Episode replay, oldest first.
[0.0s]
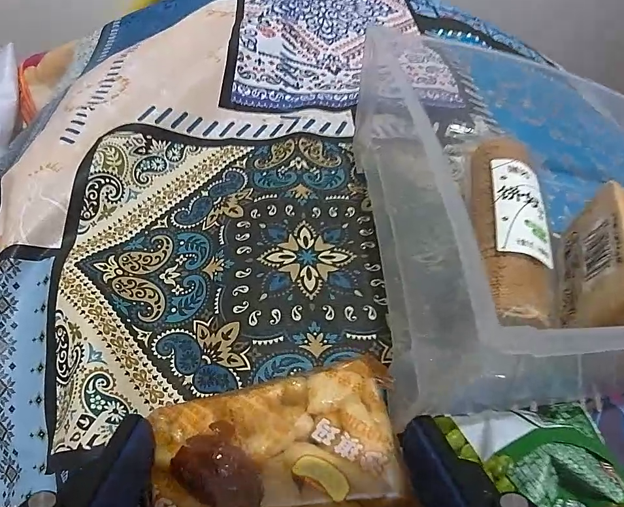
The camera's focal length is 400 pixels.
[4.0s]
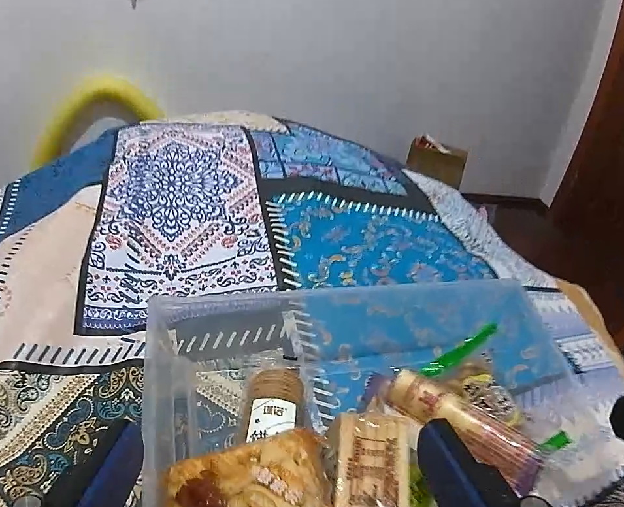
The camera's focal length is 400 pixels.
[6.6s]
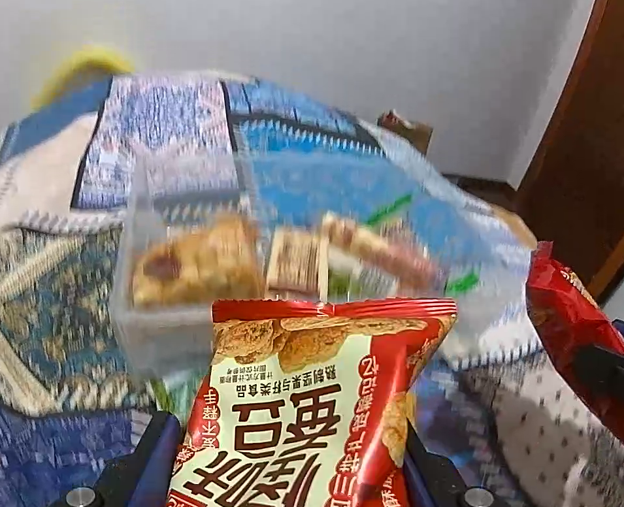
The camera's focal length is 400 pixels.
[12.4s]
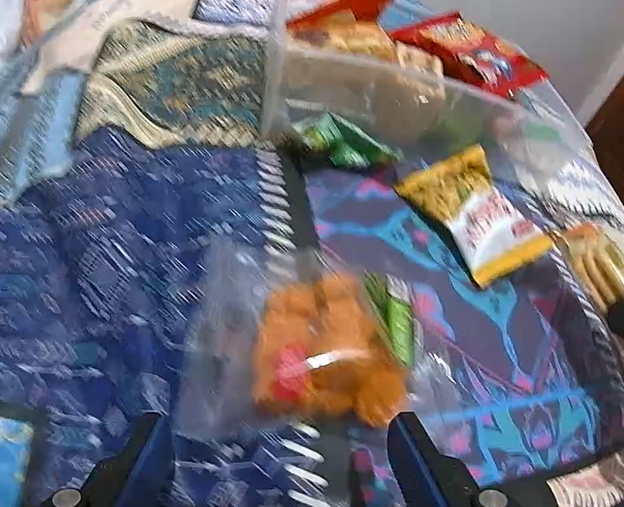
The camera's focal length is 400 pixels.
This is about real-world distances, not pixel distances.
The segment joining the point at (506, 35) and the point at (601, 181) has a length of 147 centimetres.
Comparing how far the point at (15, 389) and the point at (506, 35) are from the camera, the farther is the point at (506, 35).
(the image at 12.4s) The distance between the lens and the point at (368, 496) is 13 centimetres.
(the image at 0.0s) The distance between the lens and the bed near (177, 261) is 18 centimetres.
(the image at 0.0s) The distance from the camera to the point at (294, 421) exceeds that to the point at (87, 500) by 4 centimetres.
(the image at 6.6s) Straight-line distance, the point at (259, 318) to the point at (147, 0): 131 centimetres.
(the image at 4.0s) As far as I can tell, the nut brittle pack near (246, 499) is 14 centimetres from the camera.
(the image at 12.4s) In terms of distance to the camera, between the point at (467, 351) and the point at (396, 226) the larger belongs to the point at (396, 226).
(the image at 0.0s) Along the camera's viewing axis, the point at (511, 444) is 10 centimetres out.
